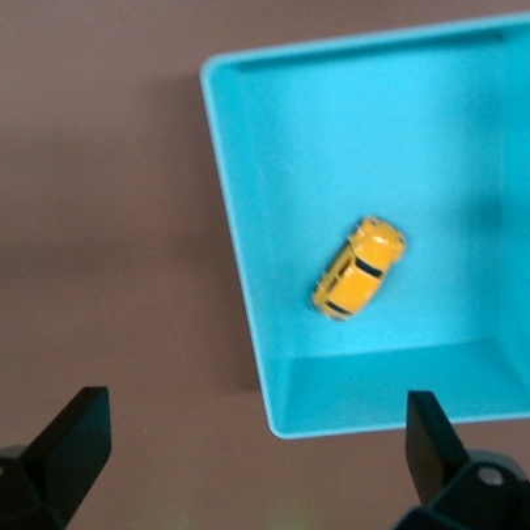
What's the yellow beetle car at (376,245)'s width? That'd be about 4.6 centimeters.
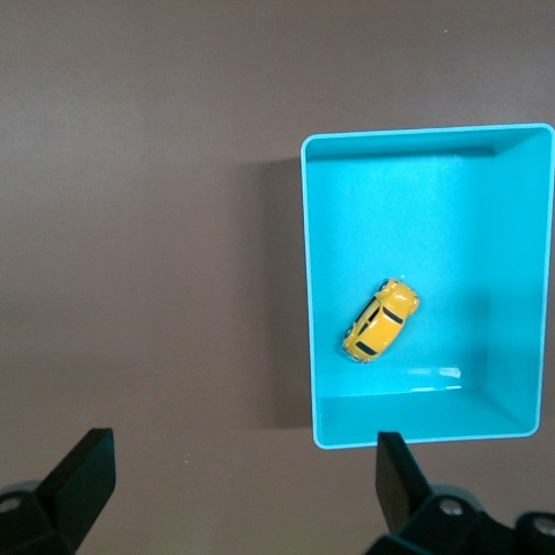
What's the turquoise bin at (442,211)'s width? That'd be about 25.6 centimeters.
